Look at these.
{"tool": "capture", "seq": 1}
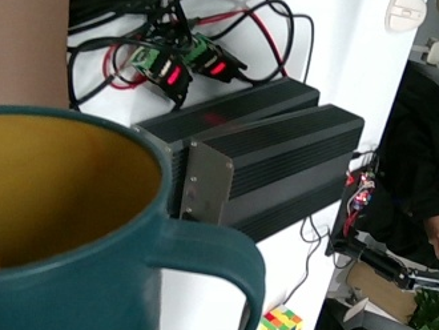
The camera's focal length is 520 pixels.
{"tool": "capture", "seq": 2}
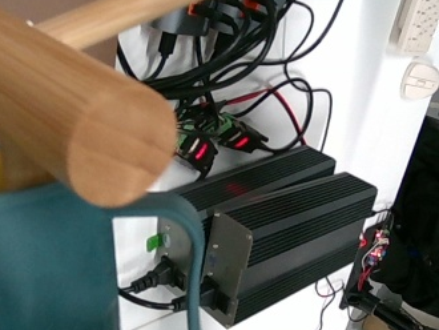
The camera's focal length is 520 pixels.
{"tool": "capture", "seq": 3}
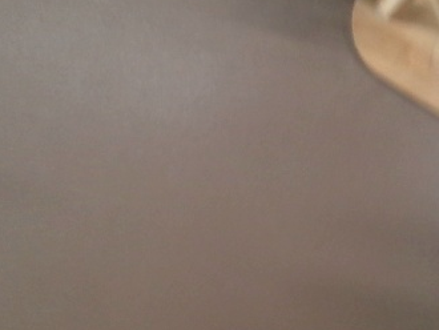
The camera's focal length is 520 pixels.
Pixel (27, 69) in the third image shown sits 22.7 inches from the camera.
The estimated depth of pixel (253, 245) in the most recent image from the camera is 22.0 inches.
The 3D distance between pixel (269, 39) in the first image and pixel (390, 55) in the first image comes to 14.2 inches.
